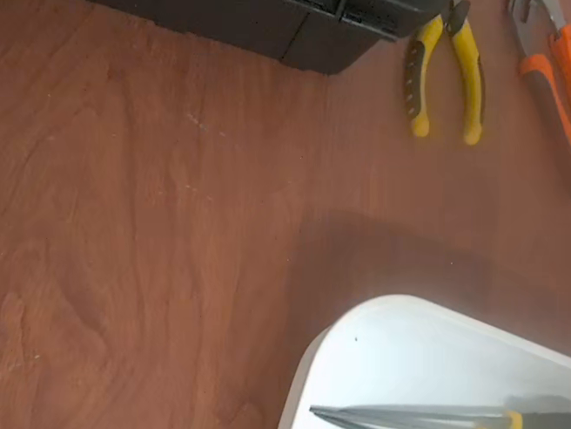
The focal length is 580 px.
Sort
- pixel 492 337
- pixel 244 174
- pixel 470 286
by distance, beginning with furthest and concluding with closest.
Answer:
pixel 470 286 → pixel 244 174 → pixel 492 337

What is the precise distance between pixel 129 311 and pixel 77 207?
5.7 centimetres

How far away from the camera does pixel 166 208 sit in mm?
343

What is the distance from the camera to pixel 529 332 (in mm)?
388

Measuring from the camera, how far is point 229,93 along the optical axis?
1.189 ft

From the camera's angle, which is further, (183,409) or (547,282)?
(547,282)

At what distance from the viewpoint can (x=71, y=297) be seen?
0.324m

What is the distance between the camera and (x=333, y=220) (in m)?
0.366

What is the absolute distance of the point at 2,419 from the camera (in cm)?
30.8

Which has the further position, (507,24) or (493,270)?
(507,24)

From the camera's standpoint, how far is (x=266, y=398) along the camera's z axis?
33.8 centimetres

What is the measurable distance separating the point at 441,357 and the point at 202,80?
0.704 ft

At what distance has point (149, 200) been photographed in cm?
34.1

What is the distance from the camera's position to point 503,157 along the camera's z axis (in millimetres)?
405

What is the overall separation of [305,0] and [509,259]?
22.6cm

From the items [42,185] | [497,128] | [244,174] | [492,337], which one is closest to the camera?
[492,337]

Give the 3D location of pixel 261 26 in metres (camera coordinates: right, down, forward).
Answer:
(-0.010, -0.092, 0.324)

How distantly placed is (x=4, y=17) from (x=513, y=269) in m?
0.331

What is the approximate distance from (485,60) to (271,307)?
0.229 m

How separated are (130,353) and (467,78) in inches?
10.58

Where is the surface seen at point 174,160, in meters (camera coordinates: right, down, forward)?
(-0.058, -0.027, 0.348)

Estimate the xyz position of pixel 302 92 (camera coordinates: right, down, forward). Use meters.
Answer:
(0.013, -0.070, 0.374)
